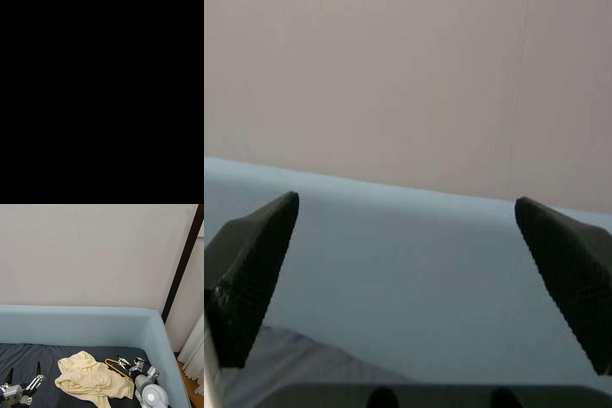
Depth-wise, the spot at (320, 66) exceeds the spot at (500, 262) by 5.3 inches.
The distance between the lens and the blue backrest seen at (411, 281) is 28.8 inches.
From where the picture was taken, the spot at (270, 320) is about 33.4 inches away.
